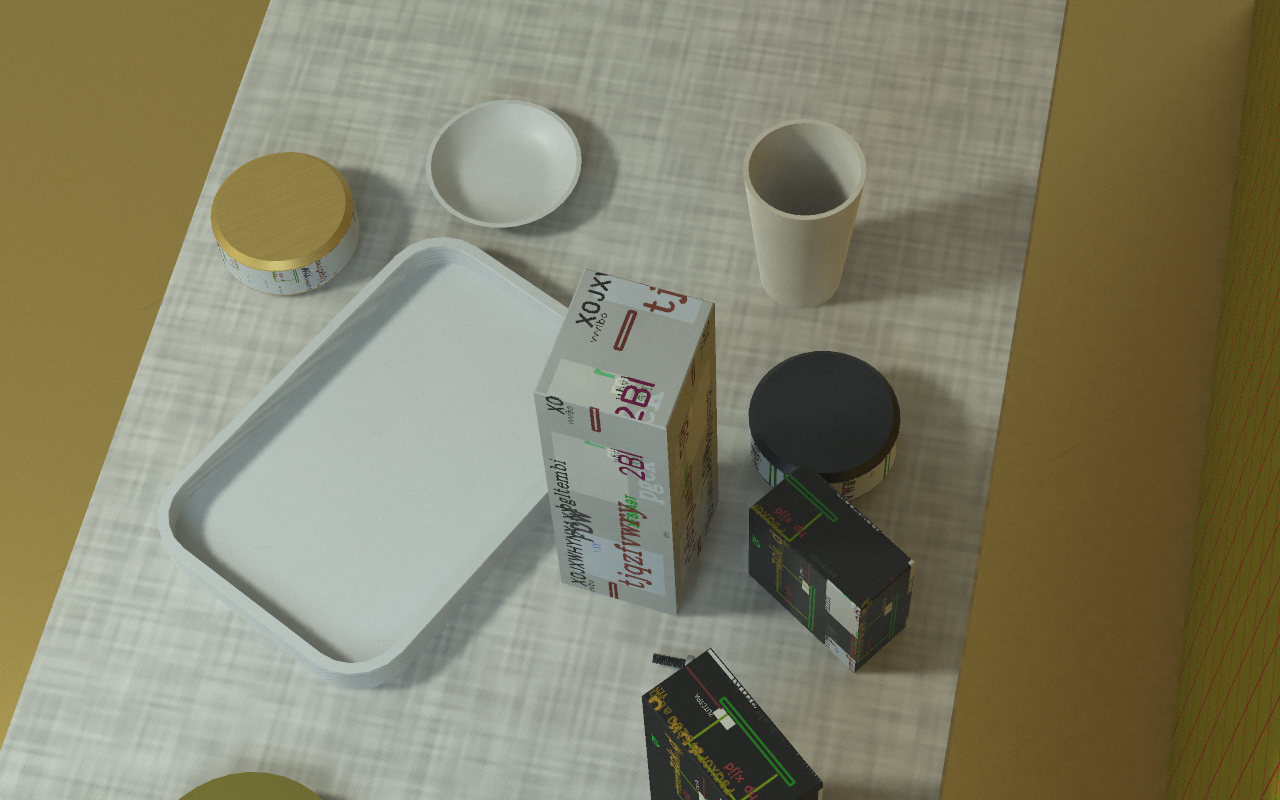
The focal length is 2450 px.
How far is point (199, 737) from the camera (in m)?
1.33
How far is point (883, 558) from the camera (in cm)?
127.6
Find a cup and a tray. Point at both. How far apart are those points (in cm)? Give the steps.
Cup: pixel (803, 185), depth ≈ 142.5 cm
Tray: pixel (377, 467), depth ≈ 140.2 cm
Offset in the image plane ≈ 29.4 cm
Depth offset = 142.5 − 140.2 = 2.3 cm
Total distance = √(offset in the image plane² + depth offset²) = √(29.4² + 2.3²) = 29.5 cm
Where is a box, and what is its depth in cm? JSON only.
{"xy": [630, 439], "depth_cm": 118.8}
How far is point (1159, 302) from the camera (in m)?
2.28
